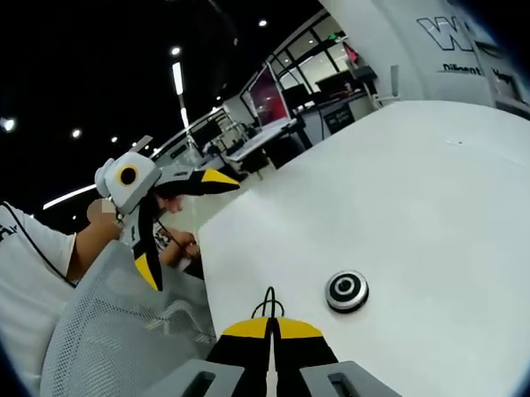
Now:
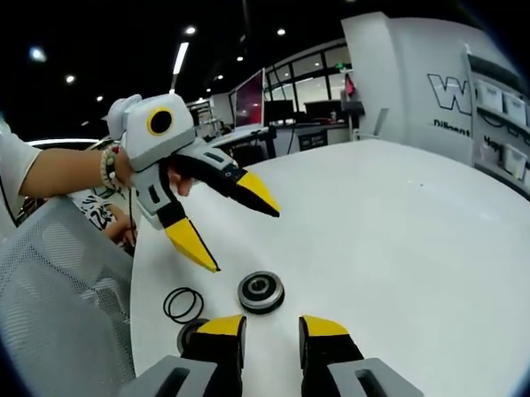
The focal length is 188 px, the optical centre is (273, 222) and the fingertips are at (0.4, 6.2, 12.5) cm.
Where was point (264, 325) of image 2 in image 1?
[353, 323]
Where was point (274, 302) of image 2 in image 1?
[360, 300]
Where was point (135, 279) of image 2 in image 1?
[210, 289]
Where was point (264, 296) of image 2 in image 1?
[351, 296]
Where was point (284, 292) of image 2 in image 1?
[368, 290]
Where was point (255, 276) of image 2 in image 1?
[340, 277]
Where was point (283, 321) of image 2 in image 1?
[370, 316]
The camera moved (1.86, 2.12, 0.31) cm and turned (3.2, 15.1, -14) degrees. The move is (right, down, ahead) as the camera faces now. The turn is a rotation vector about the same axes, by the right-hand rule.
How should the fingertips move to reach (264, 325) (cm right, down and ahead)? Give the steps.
Match in image 1: (353, 323)
Lens distortion: too large to triangulate
Depth by eye ≈ 14.7 cm
Right of the camera ≈ -0.7 cm
Down from the camera ≈ 9.0 cm
Offset = (right, down, depth) − fingertips = (-0.7, 9.0, 14.7) − (0.4, 6.2, 12.5) = (-1.1, 2.8, 2.2) cm
Between the fingers? no
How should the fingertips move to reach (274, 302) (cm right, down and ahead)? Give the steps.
Match in image 1: (360, 300)
Lens distortion: too large to triangulate
Depth by eye ≈ 15.1 cm
Right of the camera ≈ 0.1 cm
Down from the camera ≈ 6.9 cm
Offset = (right, down, depth) − fingertips = (0.1, 6.9, 15.1) − (0.4, 6.2, 12.5) = (-0.3, 0.7, 2.6) cm
Between the fingers? no
